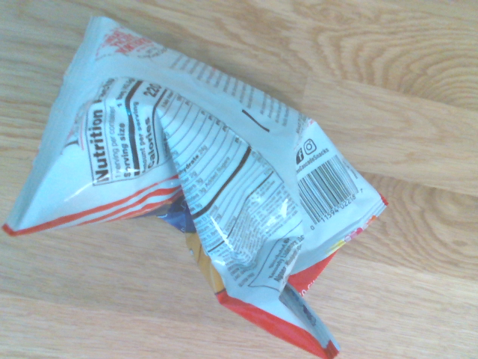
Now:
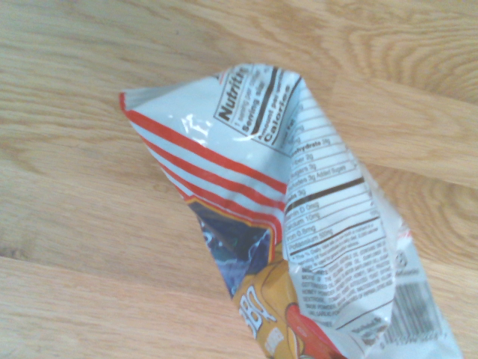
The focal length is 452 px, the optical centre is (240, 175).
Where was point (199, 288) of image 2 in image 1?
[168, 311]
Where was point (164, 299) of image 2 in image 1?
[130, 325]
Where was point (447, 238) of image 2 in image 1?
[430, 244]
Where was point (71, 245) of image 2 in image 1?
[23, 269]
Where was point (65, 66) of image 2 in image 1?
[14, 72]
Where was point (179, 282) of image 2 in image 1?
[146, 305]
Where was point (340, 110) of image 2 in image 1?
[312, 113]
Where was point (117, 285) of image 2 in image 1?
[76, 312]
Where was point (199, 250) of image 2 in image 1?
[167, 268]
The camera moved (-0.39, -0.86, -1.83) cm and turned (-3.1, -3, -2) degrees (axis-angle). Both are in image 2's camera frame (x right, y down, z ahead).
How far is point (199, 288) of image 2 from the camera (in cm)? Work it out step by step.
Same point in image 1: (168, 311)
Lens distortion: small
Without the rotation = (168, 311) rotated by (3.1, 3, 2) degrees = (189, 282)
Shift in x = 189 - 199 = -10 px
Pixels from centre = 189 - 240 = -51 px
Depth = (focal length × move right - pixels from centre × move ahead) / shift = (452 × (-0.39) - (-51) × (-1.83)) / (-10) = (-176.28 - 93.33) / (-10) = -269.61 / (-10) = 27.0 cm
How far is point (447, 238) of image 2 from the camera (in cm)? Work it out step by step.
Same point in image 1: (430, 244)
Lens distortion: small
Without the rotation = (430, 244) rotated by (3.1, 3, 2) degrees = (455, 228)
Shift in y = 228 - 238 = -10 px
Pixels from centre = 228 - 175 = 53 px
Depth = (focal length × move down - pixels from centre × move ahead) / shift = (452 × (-0.86) - 53 × (-1.83)) / (-10) = (-388.72 - (-96.99)) / (-10) = -291.73 / (-10) = 29.2 cm
